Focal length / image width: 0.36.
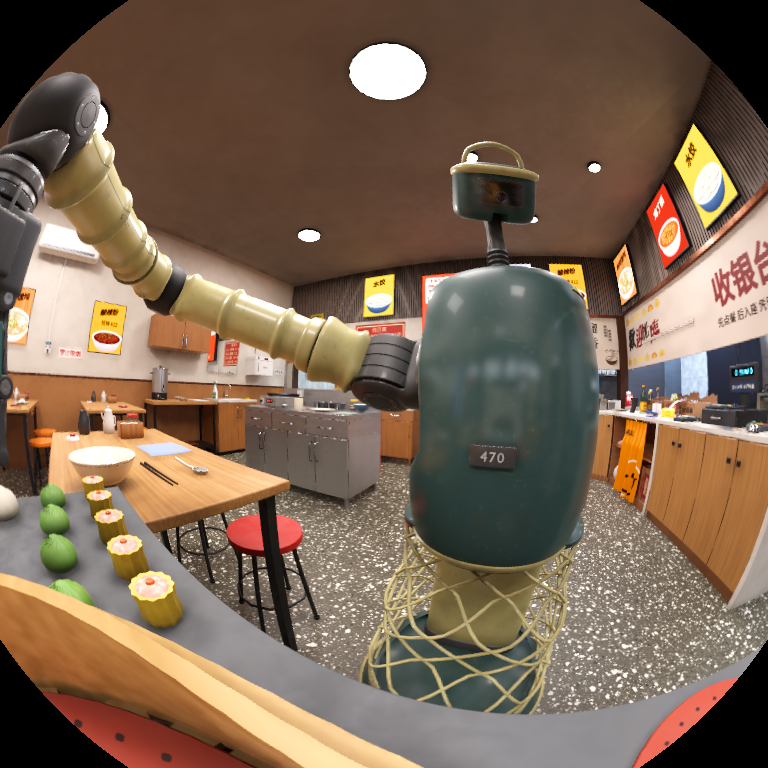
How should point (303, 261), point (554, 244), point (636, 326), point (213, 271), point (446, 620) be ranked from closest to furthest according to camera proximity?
point (446, 620), point (636, 326), point (554, 244), point (213, 271), point (303, 261)

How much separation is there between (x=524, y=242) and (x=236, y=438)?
4.96 metres

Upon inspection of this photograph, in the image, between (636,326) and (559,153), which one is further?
(636,326)

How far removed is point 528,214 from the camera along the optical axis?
15.84 inches

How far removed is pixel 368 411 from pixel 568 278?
3396mm

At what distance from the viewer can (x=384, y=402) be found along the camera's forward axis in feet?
1.68

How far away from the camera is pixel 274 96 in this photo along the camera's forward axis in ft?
3.69

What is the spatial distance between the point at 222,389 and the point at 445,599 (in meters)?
4.29

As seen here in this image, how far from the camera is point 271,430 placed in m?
2.48

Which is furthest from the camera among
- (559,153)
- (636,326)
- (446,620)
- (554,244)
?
(554,244)

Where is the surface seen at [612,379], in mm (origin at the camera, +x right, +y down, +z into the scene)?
(4894, -96, 4546)

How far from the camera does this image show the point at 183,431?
10.521 feet

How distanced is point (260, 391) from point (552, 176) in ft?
17.16

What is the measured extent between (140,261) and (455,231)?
365.0 cm

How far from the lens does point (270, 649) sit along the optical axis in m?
0.10

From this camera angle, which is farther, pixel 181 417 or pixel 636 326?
pixel 181 417

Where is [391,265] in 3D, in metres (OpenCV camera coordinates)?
(0.125, -1.981, 4.360)

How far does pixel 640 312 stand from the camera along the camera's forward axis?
237.1 centimetres

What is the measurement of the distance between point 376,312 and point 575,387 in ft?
14.18

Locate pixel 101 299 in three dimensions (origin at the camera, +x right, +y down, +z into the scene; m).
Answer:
(-3.389, -1.014, 1.978)

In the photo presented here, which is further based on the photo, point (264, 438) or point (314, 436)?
point (264, 438)

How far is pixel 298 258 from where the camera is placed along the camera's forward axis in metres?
4.05

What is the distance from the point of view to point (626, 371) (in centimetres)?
287.1
